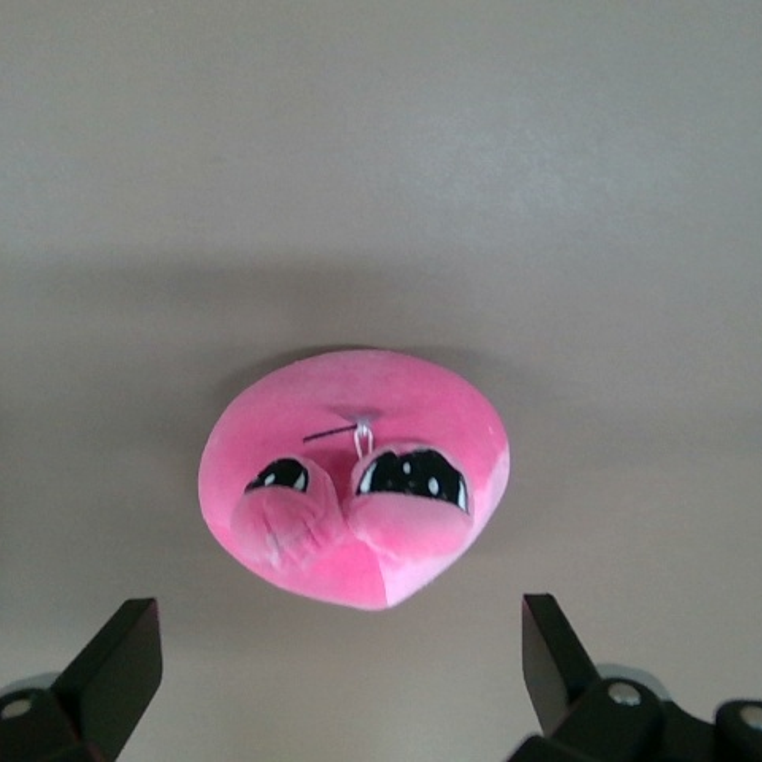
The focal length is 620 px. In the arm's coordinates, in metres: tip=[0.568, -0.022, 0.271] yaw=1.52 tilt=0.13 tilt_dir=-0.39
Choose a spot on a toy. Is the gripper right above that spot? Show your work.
Toy: pixel (356, 467)
Where the gripper would land: (369, 442)
Error right in the picture: about -0.006 m
Error up in the picture: about -0.007 m
Picture right, in the arm's axes = (cos(yaw), sin(yaw)) = (cos(1.52), sin(1.52)) = (0.051, 0.999)
Picture up, in the arm's axes = (-sin(yaw), cos(yaw)) = (-0.999, 0.051)
Move = error right * picture right + error up * picture up = -0.006 * (0.051, 0.999) + (-0.007) * (-0.999, 0.051) = (0.007, -0.006) m
Goal = tip + move = (0.568, -0.022) + (0.007, -0.006) = (0.575, -0.028) m
Distance to move = sqrt(0.007^2 + (-0.006)^2) = 0.009 m
Lined up (within 0.02 m)? 0.009 < 0.02, so yes
